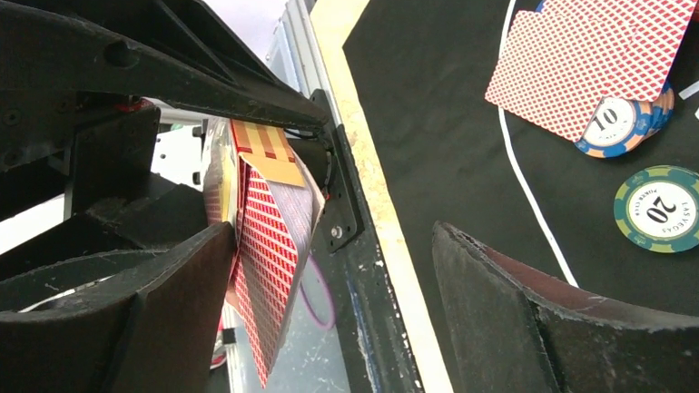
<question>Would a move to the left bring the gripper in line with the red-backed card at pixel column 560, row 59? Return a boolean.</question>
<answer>False</answer>
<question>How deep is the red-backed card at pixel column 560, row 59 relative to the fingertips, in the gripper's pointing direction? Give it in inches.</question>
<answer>Still 5.1 in.</answer>
